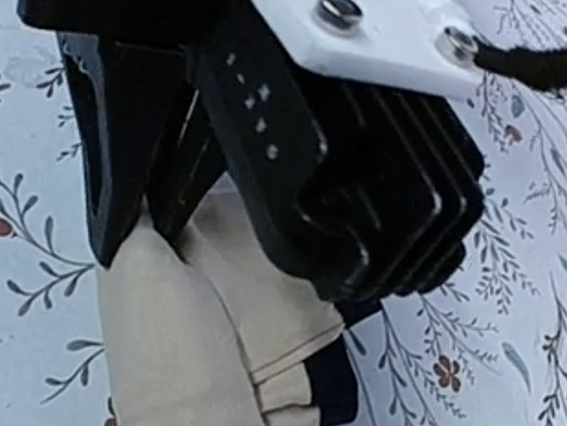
Is the spot at pixel (133, 15) set back farther from the camera than the spot at pixel (395, 52)?
Yes
Seen from the camera, which is farther off, the spot at pixel (83, 388) or the spot at pixel (413, 149)?
The spot at pixel (83, 388)
What's the distance from my viewpoint to the spot at pixel (270, 256)? Use m.
0.085 m
Next, the distance between the spot at pixel (395, 52) and the spot at pixel (413, 149). Use m.
0.018 m
Looking at this photo, what's the depth of the spot at pixel (428, 369)? Use m.
0.230 m
What's the distance to the spot at pixel (523, 101) from the camera position? Use m.
0.355 m
What's the as-the-crow-flies distance from the spot at pixel (83, 388) to the spot at pixel (270, 256)? Use m.
0.121 m
